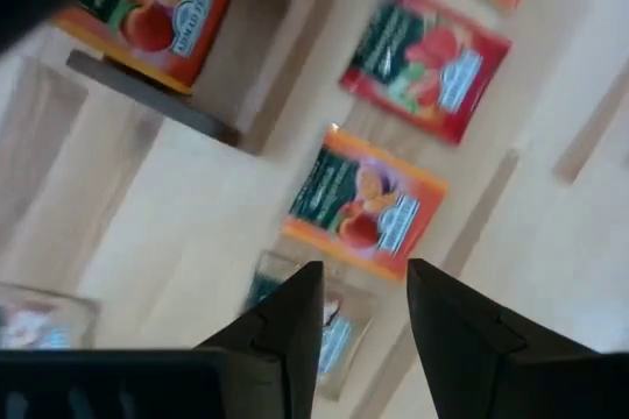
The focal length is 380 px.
**Question:** fingers to the pale sachet seen at 333,332 how far
[A] 61 mm
[B] 122 mm
**Answer:** B

